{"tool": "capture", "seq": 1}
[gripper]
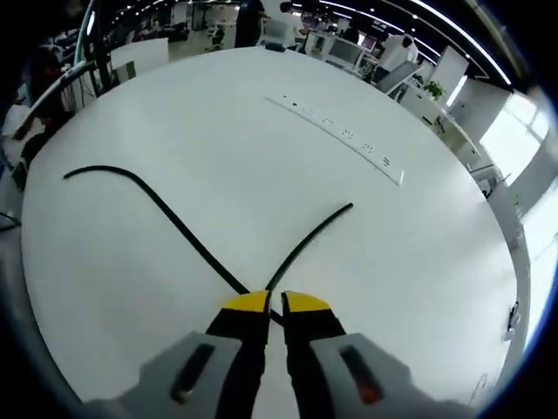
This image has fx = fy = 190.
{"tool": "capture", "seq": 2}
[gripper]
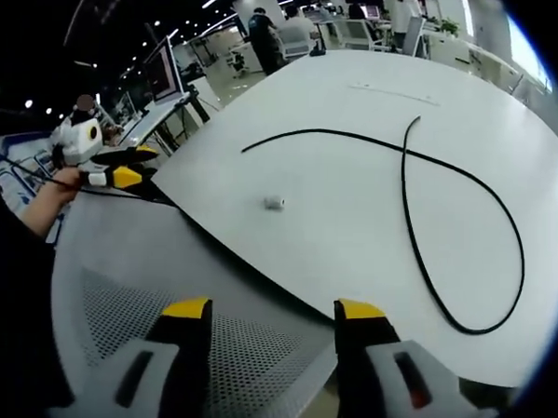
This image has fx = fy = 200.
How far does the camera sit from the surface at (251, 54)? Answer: ~113.5 in.
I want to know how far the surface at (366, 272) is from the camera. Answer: ~8.6 in.
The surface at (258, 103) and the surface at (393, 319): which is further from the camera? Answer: The surface at (258, 103).
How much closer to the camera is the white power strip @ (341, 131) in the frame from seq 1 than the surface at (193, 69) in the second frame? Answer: 146.3 in.
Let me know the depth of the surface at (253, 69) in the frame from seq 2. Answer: ~126.4 in.
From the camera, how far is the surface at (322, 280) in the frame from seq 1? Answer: ~6.0 in.
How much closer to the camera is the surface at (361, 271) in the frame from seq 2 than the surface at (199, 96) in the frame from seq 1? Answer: 1.8 in.
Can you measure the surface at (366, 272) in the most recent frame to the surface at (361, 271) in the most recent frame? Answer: ~0.3 in.
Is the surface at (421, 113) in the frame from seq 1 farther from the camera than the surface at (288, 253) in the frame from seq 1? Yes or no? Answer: Yes.
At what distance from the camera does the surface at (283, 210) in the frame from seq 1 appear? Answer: ~7.1 in.
